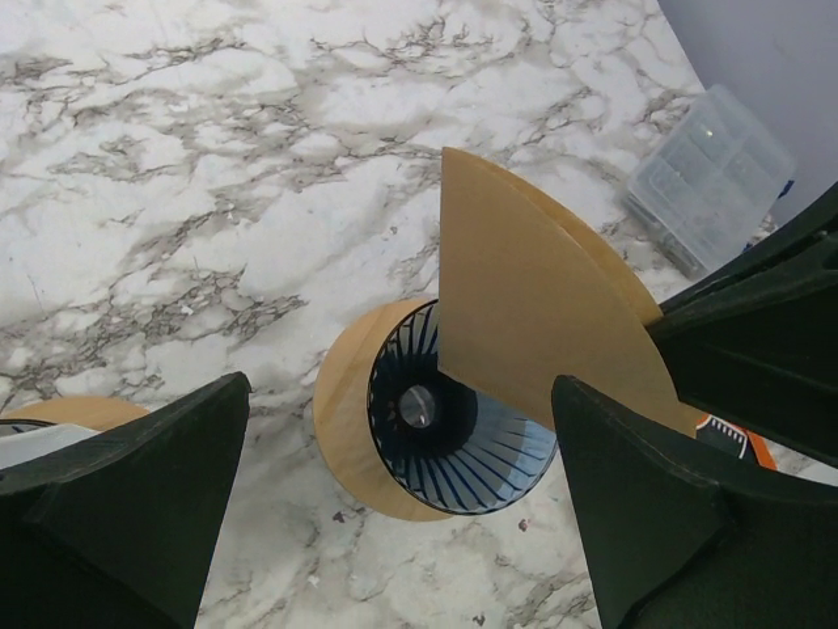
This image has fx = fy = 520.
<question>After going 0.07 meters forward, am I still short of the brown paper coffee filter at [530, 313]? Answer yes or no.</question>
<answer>no</answer>
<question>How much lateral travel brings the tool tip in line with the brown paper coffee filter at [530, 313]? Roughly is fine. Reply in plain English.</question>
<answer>Taken left-right from the claw, the brown paper coffee filter at [530, 313] is located 0.04 meters to the right.</answer>
